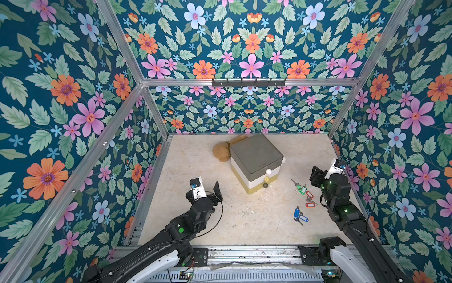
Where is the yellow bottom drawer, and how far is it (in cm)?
(252, 191), 93.4 cm
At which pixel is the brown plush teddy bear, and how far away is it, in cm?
(221, 149), 99.3 cm
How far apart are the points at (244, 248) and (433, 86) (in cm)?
96.1
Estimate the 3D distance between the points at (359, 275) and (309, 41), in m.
0.931
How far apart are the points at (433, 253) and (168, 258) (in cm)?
93.8
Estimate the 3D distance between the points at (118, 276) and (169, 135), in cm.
93.9
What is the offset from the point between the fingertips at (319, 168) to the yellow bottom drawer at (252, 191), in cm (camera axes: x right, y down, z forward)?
-29.9, 13.7, 14.0
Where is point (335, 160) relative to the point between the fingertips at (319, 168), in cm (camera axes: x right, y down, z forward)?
1.2, -4.6, -11.1
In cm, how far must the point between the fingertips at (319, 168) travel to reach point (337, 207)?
24.3
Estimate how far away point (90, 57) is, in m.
0.656
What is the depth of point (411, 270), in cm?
69.3
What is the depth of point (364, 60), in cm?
88.1
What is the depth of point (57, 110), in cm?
53.9
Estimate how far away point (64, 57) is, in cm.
56.1
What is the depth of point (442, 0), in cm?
58.4
